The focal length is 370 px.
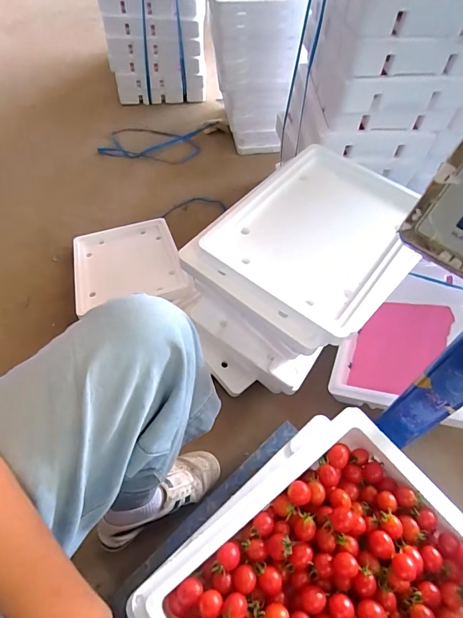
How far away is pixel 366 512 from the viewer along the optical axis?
1.483ft

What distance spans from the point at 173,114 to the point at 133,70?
217 mm

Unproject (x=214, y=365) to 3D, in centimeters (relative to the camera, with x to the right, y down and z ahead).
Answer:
(-3.7, 12.5, 83.8)

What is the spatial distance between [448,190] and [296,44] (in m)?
0.948

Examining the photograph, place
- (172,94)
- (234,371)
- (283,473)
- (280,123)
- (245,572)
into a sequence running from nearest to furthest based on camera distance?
(245,572) < (283,473) < (234,371) < (280,123) < (172,94)

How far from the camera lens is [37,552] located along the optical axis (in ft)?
0.969

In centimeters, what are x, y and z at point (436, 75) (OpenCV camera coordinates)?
(38.2, -43.3, 69.6)

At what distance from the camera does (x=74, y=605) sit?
28.7cm

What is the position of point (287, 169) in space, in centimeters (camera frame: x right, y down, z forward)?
(10.2, -25.5, 68.3)

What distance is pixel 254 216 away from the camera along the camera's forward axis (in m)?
0.623

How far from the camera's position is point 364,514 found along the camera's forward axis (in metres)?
0.449

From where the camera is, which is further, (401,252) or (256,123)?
(256,123)

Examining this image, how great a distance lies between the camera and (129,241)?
3.457ft

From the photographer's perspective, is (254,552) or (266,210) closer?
(254,552)

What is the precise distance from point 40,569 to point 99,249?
86.5 cm

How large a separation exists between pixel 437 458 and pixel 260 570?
55.4cm

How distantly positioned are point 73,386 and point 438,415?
458 mm

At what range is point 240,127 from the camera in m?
1.260

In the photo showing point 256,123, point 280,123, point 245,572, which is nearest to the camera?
point 245,572

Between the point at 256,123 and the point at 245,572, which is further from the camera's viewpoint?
the point at 256,123

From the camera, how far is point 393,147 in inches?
32.74

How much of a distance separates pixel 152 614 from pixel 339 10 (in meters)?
0.979

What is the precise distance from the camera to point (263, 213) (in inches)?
24.99
